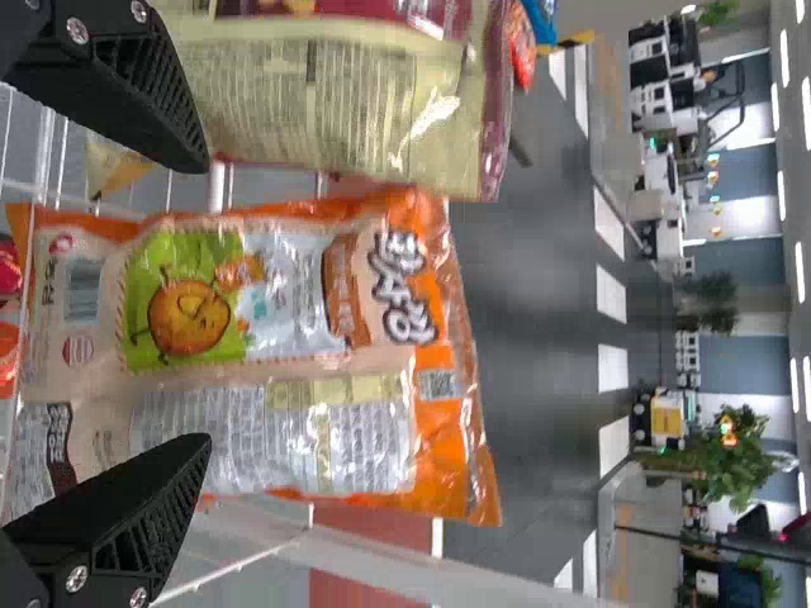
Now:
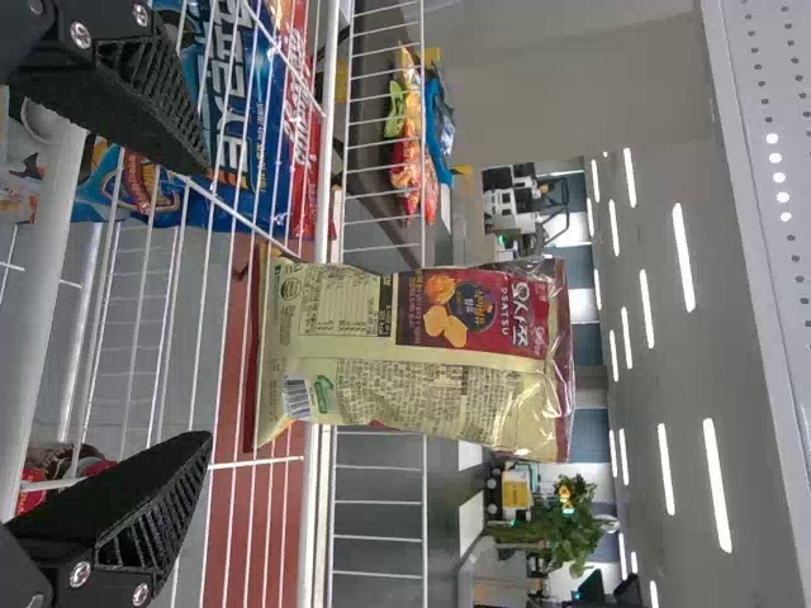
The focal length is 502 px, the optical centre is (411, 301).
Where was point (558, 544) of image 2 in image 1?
[716, 476]
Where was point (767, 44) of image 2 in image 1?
out of view
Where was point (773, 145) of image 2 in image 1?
out of view
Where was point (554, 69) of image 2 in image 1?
out of view
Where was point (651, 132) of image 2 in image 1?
out of view
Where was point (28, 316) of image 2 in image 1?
out of view
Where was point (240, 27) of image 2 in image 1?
out of view
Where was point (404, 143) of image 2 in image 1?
out of view
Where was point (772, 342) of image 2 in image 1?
out of view
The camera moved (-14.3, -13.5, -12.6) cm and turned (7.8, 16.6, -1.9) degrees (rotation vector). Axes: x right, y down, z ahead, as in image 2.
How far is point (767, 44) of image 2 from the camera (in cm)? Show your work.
In image 1: out of view, so can't triangulate
Estimated depth ~ 37.3 cm
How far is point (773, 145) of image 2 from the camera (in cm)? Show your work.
In image 1: out of view, so can't triangulate
Estimated depth ~ 34.6 cm
